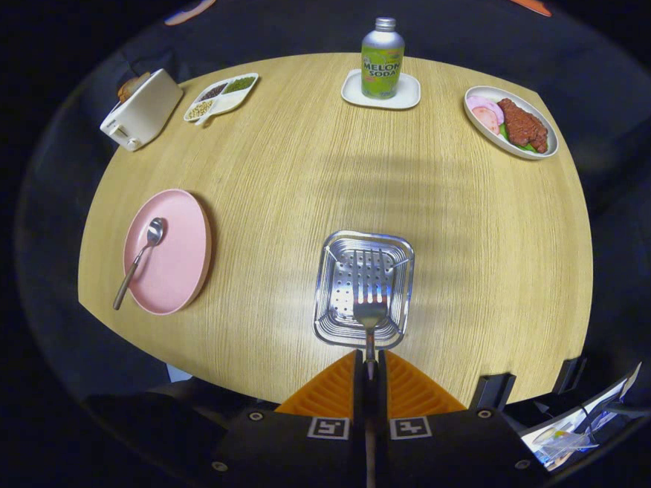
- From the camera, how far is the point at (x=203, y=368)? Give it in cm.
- ~29.7 centimetres.
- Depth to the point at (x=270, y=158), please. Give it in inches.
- ~13.4 inches.
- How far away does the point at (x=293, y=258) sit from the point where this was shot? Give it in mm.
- ~300 millimetres.
